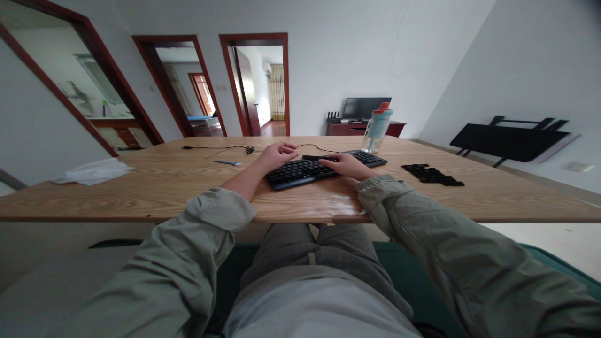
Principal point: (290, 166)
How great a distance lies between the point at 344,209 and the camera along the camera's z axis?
303 mm

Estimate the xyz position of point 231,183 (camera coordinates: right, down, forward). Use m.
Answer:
(-0.122, 0.046, 0.298)

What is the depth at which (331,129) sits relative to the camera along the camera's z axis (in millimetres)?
2360

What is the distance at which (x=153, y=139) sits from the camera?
2393 mm

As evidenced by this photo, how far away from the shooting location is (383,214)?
0.870 ft

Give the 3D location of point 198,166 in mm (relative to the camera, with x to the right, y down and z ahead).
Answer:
(-321, 0, 502)

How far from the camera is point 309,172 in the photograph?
428 millimetres

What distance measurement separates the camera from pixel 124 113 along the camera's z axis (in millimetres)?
2321

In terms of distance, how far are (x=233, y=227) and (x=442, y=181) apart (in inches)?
21.18

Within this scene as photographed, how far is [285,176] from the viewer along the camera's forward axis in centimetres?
40.3

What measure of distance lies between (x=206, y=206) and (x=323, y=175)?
310 mm

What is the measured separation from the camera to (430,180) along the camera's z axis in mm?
403

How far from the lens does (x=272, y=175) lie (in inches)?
16.04

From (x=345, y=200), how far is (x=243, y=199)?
0.731 ft

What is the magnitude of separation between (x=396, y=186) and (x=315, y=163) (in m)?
0.243

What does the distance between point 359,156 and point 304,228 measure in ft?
1.471

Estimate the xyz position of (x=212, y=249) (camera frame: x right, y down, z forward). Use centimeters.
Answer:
(-11.2, 15.5, 20.7)
